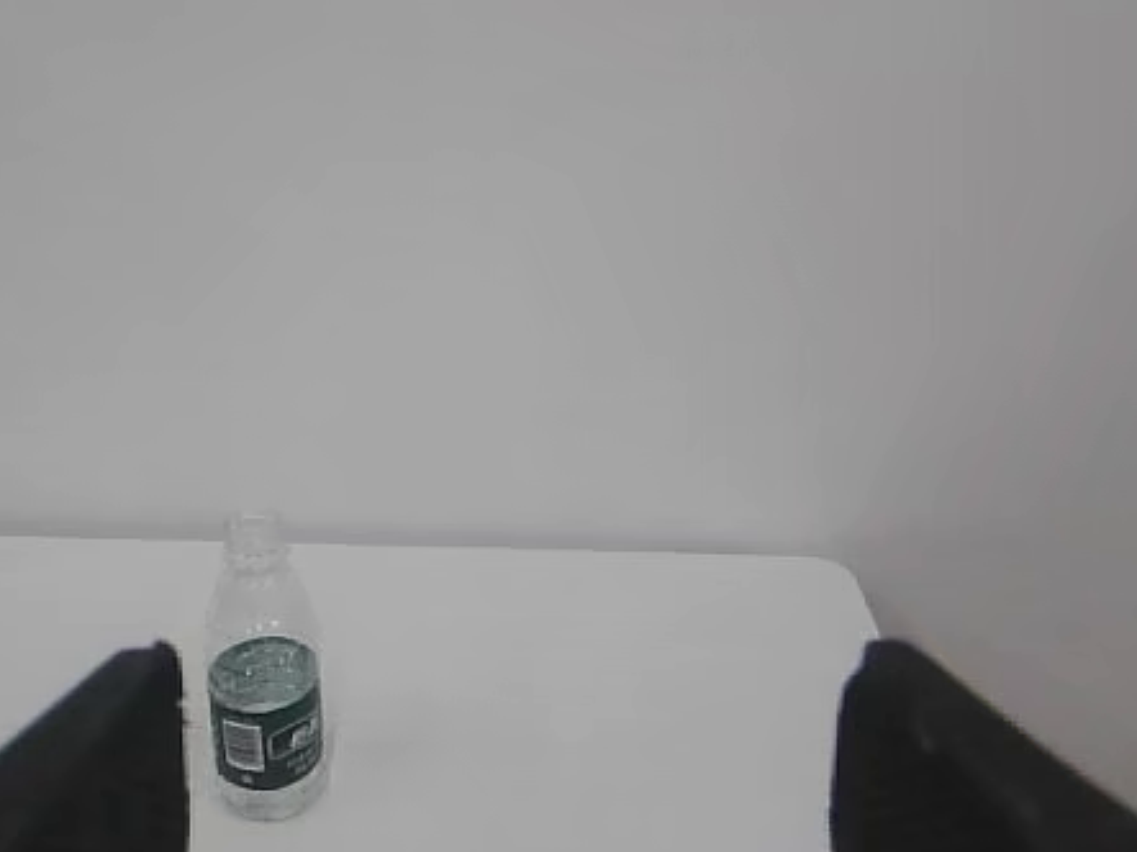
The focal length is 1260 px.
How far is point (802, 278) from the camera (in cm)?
82.9
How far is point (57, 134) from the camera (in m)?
0.79
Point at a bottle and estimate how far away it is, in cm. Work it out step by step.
Location: (268, 722)
Edge pixels: (208, 672), (320, 661)
Size in the image = √((320 - 208)² + (672 - 661)²) = 113 px
Real size ≈ 5.8 cm
Depth = focal length · real size / size in the image = 1260 · 5.8 / 113 = 64.7 cm
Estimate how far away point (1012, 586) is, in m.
0.94
